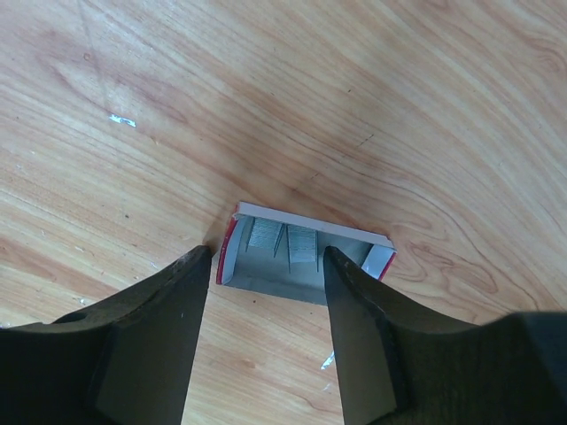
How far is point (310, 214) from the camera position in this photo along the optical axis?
0.143 m

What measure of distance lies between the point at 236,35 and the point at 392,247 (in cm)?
10.1

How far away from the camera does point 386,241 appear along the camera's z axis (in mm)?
146

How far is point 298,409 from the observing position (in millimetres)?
218

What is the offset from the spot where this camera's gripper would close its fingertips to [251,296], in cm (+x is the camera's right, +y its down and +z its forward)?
(-0.8, 2.2, 1.8)

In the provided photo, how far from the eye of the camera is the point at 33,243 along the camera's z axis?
0.492 feet

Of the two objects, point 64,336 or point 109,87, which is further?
point 109,87

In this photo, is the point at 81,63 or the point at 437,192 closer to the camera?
the point at 81,63

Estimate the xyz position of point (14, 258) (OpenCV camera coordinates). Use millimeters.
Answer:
(-120, 22, 154)

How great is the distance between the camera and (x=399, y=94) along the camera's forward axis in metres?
0.118

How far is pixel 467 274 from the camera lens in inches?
6.31

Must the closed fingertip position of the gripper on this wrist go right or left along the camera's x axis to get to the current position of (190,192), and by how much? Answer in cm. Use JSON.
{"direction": "left", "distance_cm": 3.0}

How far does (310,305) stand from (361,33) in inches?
4.76

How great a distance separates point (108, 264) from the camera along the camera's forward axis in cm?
15.6

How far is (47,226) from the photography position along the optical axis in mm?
145

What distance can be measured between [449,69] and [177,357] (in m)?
0.127

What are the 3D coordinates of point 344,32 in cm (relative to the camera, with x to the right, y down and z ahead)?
(2.0, -5.6, 10.8)

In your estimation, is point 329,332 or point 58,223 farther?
point 329,332

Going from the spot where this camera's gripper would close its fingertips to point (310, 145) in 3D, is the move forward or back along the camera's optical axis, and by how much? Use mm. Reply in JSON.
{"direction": "back", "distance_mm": 22}

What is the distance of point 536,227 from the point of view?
14.6 centimetres

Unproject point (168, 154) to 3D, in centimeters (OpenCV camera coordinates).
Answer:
(-4.2, -2.1, 12.9)

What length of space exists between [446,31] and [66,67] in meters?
0.123

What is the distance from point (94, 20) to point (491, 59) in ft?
0.418

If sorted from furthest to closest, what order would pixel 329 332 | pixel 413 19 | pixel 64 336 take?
pixel 329 332 → pixel 413 19 → pixel 64 336

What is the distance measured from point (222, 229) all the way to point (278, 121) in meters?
0.052

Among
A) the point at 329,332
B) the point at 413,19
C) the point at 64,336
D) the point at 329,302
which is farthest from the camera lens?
the point at 329,332

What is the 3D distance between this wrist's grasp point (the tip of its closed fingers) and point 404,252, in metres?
0.062
